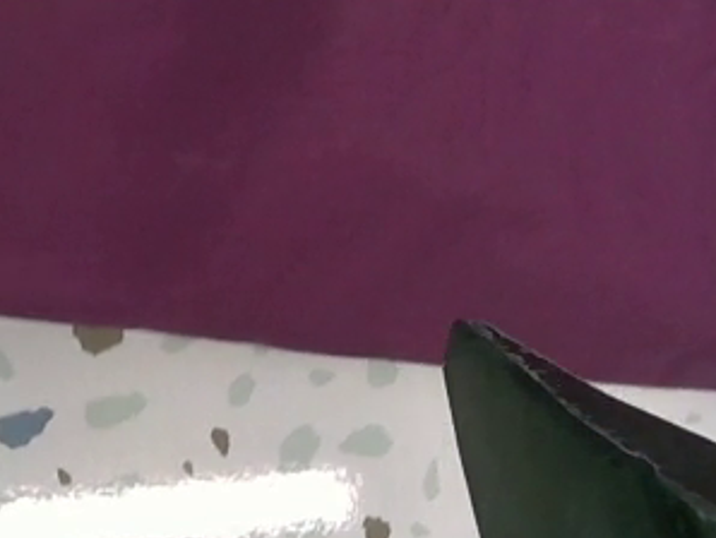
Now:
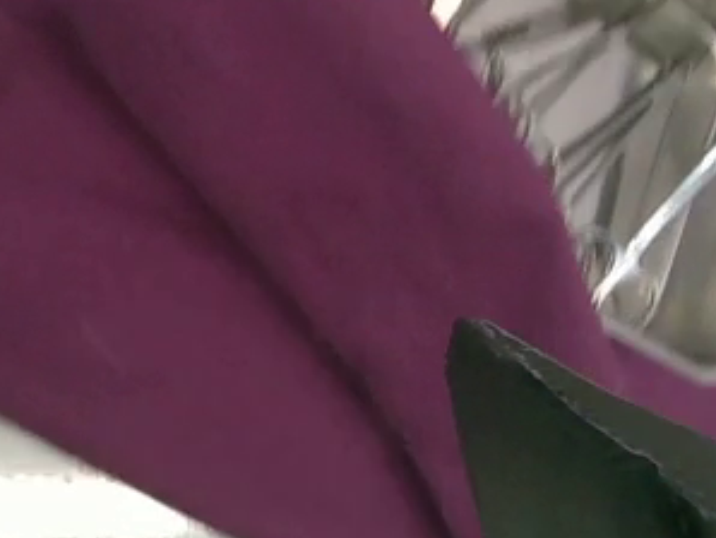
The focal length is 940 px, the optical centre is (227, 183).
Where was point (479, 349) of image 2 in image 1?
on the gripper
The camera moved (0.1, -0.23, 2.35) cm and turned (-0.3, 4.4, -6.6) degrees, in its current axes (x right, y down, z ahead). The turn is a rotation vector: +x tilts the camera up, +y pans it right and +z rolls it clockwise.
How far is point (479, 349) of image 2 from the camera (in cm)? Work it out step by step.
Match in image 1: it moves with the camera, so can't triangulate
Estimated depth ~ 13.2 cm
